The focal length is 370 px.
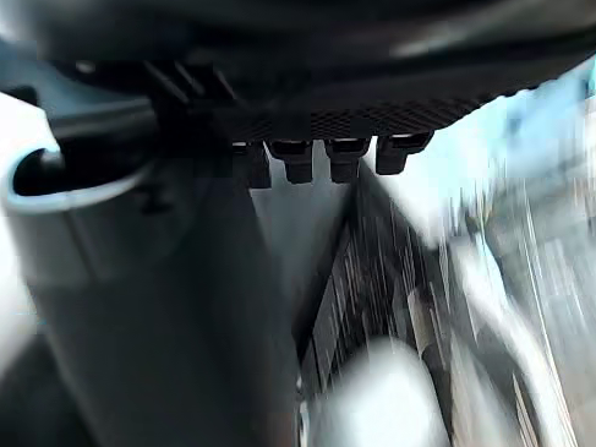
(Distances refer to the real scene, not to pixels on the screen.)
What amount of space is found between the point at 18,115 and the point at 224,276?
162 mm

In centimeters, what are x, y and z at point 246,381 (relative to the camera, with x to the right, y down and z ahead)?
(-1.0, 3.0, 6.9)

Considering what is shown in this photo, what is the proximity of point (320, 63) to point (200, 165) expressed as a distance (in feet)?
0.08

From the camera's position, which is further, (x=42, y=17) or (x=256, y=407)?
(x=256, y=407)

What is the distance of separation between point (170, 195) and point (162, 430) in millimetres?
45

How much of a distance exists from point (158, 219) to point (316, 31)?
0.03 m

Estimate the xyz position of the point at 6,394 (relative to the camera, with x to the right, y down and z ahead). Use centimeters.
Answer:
(-9.8, 5.8, 12.6)

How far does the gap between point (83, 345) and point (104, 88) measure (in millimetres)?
38

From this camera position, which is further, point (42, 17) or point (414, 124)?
point (414, 124)

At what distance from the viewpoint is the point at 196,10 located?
0.149 feet

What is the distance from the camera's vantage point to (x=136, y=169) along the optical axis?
0.171 ft

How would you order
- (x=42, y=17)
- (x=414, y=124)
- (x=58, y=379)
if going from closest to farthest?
(x=42, y=17), (x=414, y=124), (x=58, y=379)

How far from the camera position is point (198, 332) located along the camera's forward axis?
0.06m

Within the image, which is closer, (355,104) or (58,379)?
(355,104)

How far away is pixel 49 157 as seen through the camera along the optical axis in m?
0.06

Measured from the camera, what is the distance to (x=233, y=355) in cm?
6.5

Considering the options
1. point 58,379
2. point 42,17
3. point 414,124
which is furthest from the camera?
point 58,379

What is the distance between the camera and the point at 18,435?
0.12m

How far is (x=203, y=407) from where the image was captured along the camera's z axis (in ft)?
0.22

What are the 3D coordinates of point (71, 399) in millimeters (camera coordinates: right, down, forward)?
(-76, 60, 126)

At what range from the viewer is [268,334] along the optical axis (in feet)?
0.24

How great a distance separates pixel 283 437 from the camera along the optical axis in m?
0.09

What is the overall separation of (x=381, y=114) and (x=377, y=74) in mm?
13
